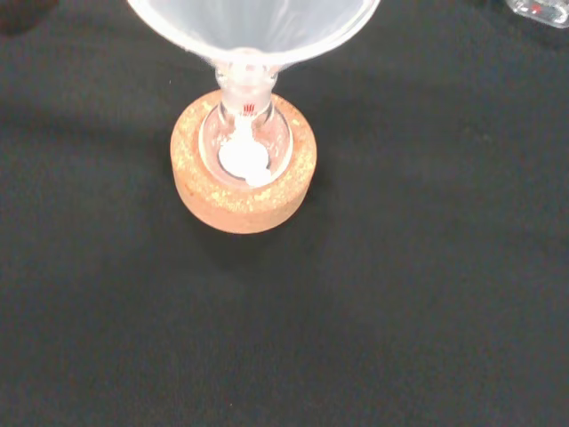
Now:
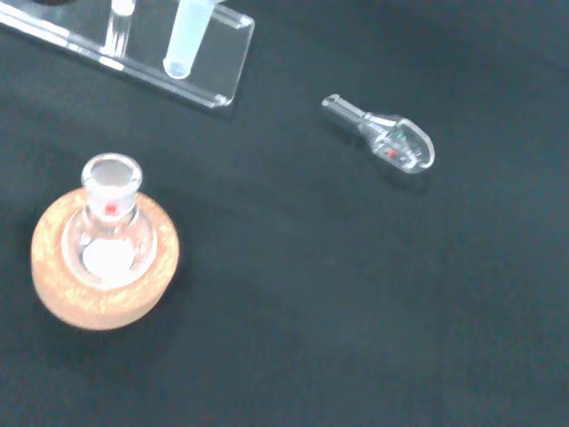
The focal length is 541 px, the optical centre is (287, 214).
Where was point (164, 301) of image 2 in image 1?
[308, 201]
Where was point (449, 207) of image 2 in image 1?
out of view
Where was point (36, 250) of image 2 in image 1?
[176, 158]
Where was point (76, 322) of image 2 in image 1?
[226, 227]
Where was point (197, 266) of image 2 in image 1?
[336, 162]
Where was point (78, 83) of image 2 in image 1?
out of view
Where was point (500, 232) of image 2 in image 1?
out of view
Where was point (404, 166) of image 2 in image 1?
[555, 22]
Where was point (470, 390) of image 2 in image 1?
out of view
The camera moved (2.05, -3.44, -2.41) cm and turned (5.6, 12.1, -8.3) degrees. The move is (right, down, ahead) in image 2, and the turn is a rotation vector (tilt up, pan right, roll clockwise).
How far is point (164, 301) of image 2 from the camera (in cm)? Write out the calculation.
Match in image 1: (308, 201)
Lens distortion: small
Without the rotation = (308, 201) rotated by (-5.6, -12.1, 8.3) degrees = (191, 249)
Parallax in y = 249 - 301 = -52 px
Pixels from centre = 249 - 214 = 35 px
Depth = (focal length * move down - pixels from centre * move ahead) / parallax = (541 * (-3.44) - 35 * (-2.41)) / (-52) = (-1861.04 - (-84.35)) / (-52) = -1776.69 / (-52) = 34.2 cm
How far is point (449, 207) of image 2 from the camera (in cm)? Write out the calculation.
Match in image 1: out of view, so can't triangulate
Depth by eye ~ 47.5 cm
